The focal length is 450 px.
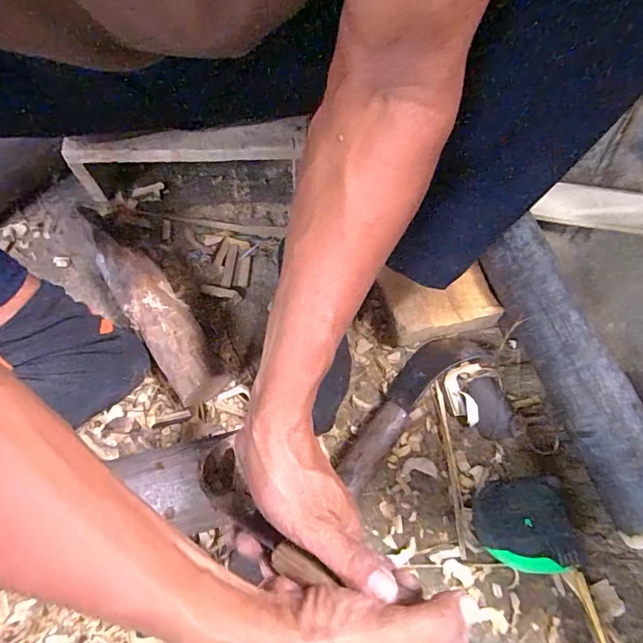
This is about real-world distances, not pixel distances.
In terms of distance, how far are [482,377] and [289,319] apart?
0.286 m

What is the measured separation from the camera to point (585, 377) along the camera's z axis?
1.349ft

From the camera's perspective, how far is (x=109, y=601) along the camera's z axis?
0.220m

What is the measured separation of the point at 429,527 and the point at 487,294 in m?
0.248

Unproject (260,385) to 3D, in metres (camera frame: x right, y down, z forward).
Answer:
(-0.041, 0.043, 0.302)

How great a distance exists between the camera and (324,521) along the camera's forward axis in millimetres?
282

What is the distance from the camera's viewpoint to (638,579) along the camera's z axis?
40.3cm

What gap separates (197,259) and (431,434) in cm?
34.6

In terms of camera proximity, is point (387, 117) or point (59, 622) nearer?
point (387, 117)

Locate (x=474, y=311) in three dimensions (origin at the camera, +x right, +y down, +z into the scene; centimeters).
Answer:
(16.4, -1.1, 48.4)

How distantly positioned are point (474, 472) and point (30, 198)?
63.4 cm

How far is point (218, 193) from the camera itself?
60.3 cm

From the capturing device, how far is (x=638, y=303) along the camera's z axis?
0.528 m

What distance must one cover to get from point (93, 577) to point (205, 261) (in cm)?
39.9

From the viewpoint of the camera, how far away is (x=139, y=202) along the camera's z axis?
0.594 meters

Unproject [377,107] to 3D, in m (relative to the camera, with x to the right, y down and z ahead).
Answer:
(0.033, -0.125, 0.265)

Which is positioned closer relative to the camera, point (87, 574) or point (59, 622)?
point (87, 574)

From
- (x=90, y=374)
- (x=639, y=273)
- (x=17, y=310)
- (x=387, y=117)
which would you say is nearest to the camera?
(x=387, y=117)

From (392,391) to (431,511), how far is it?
0.403 ft

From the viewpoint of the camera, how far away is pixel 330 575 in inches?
11.27

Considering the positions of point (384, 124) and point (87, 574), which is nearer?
point (87, 574)

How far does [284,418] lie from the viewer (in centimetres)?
29.1

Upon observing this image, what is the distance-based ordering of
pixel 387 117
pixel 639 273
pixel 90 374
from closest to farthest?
pixel 387 117 → pixel 90 374 → pixel 639 273
